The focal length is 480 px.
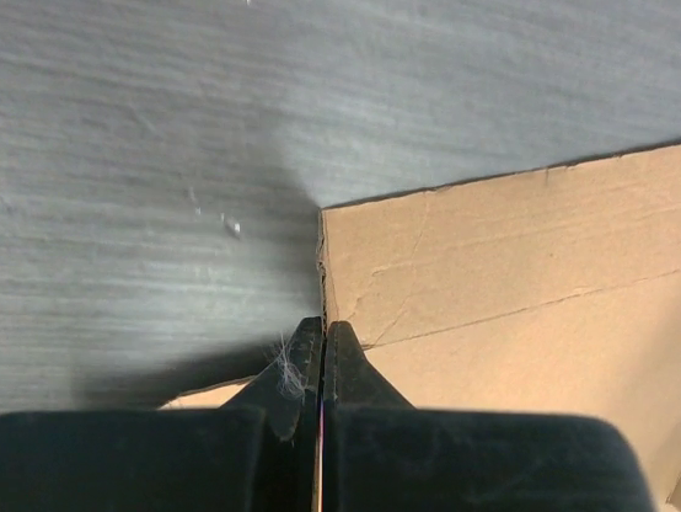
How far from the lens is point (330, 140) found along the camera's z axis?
0.164m

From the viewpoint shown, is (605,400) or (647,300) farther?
(605,400)

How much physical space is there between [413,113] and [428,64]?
1.6 cm

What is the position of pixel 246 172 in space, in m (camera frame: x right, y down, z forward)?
(-0.031, -0.028, 0.161)

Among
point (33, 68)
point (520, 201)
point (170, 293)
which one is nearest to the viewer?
point (33, 68)

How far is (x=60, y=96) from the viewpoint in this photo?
0.440 feet

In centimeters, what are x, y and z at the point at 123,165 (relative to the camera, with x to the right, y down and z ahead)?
(-6.7, -2.8, 14.8)

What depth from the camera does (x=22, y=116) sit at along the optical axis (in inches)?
5.25

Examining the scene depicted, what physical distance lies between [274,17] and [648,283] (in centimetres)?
22.3

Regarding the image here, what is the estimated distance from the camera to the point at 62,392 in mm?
178

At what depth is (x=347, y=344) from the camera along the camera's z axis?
11.7cm

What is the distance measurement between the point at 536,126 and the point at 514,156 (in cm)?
1.3

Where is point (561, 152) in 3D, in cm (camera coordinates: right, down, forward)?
(8.8, -4.1, 19.5)

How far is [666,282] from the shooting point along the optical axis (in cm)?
25.2

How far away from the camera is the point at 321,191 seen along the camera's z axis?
0.172m

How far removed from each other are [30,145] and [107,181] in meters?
0.023

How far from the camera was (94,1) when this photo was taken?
0.126 m

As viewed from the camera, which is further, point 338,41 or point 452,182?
point 452,182

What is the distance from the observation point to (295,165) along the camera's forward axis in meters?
0.165

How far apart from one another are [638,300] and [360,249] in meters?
0.163

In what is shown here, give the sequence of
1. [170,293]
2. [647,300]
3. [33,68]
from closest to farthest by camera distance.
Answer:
[33,68] < [170,293] < [647,300]

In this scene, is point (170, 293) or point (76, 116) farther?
point (170, 293)

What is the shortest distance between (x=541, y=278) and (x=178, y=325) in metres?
0.161
